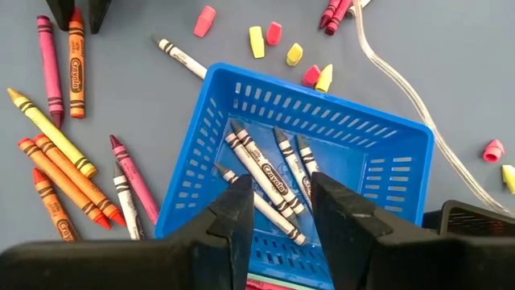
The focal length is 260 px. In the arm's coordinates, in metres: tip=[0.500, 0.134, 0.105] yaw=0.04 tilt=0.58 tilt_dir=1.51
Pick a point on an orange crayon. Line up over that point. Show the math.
Orange crayon: at (27, 146)
Where the gripper would land: (264, 195)
Error right in the image ≈ -0.174 m
Error up in the image ≈ 0.034 m
Image right, in the arm's axes = (cos(yaw), sin(yaw)) = (cos(0.04), sin(0.04)) = (0.999, 0.040)
Image up, in the arm's axes = (-sin(yaw), cos(yaw)) = (-0.040, 0.999)
Move = error right · image right + error up · image up = -0.174 · (0.999, 0.040) + 0.034 · (-0.040, 0.999) = (-0.175, 0.027) m
New position = tip + move = (0.500, 0.134) + (-0.175, 0.027) = (0.325, 0.161) m
Length of the move = √((-0.175)² + 0.027²) = 0.177 m
Lined up before moving (within 0.02 m)? 0.177 ≥ 0.02, so no
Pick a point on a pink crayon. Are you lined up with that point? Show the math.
Pink crayon: at (51, 71)
Where the gripper would land: (264, 195)
Error right in the image ≈ -0.165 m
Error up in the image ≈ 0.093 m
Image right, in the arm's axes = (cos(yaw), sin(yaw)) = (cos(0.04), sin(0.04)) = (0.999, 0.040)
Image up, in the arm's axes = (-sin(yaw), cos(yaw)) = (-0.040, 0.999)
Move = error right · image right + error up · image up = -0.165 · (0.999, 0.040) + 0.093 · (-0.040, 0.999) = (-0.169, 0.086) m
New position = tip + move = (0.500, 0.134) + (-0.169, 0.086) = (0.331, 0.220) m
Length of the move = √((-0.169)² + 0.086²) = 0.190 m
Lined up (within 0.02 m)? 0.190 ≥ 0.02, so no
